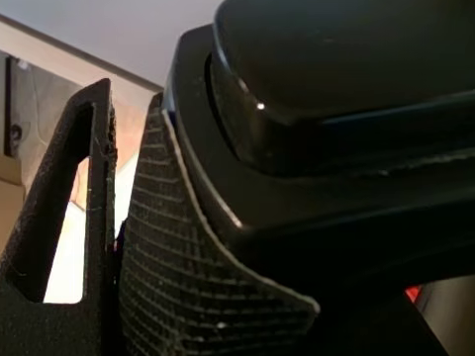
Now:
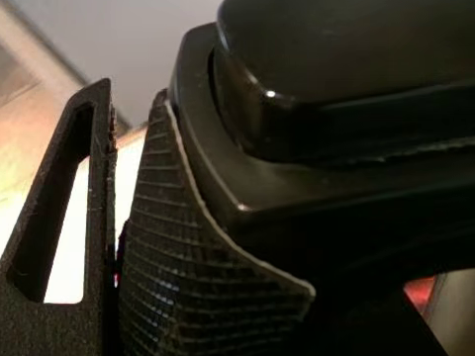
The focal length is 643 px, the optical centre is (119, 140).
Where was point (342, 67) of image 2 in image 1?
on the gripper
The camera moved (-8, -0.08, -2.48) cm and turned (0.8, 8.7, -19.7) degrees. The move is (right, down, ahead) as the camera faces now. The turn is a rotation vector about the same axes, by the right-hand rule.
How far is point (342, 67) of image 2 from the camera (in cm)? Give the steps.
Same point in image 1: it moves with the camera, so can't triangulate
Depth by eye ≈ 6.1 cm
